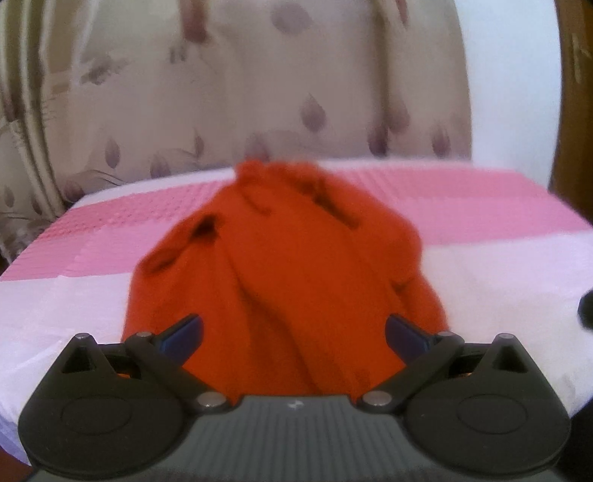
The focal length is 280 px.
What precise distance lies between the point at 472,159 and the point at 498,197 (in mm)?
255

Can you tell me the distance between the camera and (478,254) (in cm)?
31.3

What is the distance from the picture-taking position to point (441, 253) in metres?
0.322

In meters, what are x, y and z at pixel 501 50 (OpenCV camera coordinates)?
(0.543, -0.512, 0.473)

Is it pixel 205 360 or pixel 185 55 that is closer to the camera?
pixel 205 360

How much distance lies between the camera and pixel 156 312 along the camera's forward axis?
264mm

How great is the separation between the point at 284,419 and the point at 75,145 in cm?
80.7

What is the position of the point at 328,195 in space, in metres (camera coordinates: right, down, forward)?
(0.046, -0.065, 0.398)

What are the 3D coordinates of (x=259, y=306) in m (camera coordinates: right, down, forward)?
(-0.035, 0.062, 0.262)

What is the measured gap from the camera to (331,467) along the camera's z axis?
0.128 feet

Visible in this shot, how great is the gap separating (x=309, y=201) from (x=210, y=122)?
1.146 ft

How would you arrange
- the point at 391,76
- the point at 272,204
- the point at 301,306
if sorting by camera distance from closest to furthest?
the point at 301,306, the point at 272,204, the point at 391,76

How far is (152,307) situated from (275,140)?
1.553 feet

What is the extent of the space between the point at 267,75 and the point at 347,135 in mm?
227

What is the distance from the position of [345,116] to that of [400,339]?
23.00 inches

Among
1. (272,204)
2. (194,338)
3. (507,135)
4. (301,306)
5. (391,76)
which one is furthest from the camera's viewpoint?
(507,135)

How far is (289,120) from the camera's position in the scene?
598mm

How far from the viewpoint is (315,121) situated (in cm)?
60.2

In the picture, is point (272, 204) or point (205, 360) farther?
point (272, 204)

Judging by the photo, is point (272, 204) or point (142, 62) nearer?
point (272, 204)

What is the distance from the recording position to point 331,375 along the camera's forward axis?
198 millimetres

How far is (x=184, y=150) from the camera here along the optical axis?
610 mm

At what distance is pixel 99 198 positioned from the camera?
0.600 meters
